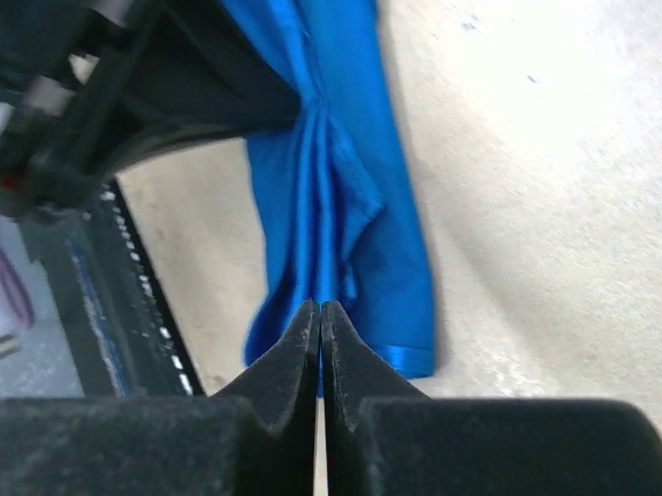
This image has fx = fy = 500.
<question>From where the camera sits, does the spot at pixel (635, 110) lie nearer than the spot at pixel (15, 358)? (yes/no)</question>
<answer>Yes.</answer>
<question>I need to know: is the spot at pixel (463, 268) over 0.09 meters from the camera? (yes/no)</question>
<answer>Yes.</answer>
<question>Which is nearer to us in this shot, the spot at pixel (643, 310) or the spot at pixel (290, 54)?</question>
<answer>The spot at pixel (643, 310).</answer>
